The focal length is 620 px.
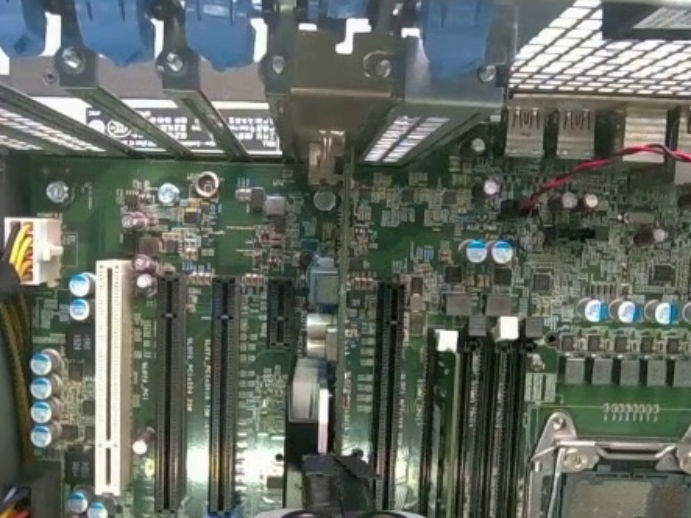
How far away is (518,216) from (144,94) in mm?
149

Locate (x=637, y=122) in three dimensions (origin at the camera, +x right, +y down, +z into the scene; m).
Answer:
(0.095, -0.045, 0.208)

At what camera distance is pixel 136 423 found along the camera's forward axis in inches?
8.89

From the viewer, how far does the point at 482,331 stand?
0.717 feet

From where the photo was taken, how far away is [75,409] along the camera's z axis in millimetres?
225

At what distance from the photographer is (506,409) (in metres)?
0.236

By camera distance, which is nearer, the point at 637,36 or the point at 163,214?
the point at 637,36

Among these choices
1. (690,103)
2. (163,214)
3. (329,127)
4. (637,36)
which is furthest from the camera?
(163,214)

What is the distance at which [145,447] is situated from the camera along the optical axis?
223mm

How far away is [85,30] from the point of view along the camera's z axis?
0.107m

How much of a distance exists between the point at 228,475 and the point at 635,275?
6.79 inches

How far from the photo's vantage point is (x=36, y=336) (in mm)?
223

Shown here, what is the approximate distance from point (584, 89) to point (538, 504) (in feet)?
0.502

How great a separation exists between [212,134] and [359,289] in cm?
8.3

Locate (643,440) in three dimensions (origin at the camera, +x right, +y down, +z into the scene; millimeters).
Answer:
(114, 70, 240)

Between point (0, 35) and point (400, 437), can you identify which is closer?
point (0, 35)

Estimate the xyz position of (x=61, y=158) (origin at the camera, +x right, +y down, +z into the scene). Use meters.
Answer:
(-0.106, -0.038, 0.223)

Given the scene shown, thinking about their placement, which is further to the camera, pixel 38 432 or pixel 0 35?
pixel 38 432

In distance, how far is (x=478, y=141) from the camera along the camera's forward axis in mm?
226

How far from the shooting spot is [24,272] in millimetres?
196

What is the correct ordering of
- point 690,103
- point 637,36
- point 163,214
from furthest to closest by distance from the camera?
1. point 163,214
2. point 690,103
3. point 637,36

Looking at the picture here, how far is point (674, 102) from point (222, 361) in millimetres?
176

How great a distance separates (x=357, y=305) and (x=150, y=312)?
78 millimetres
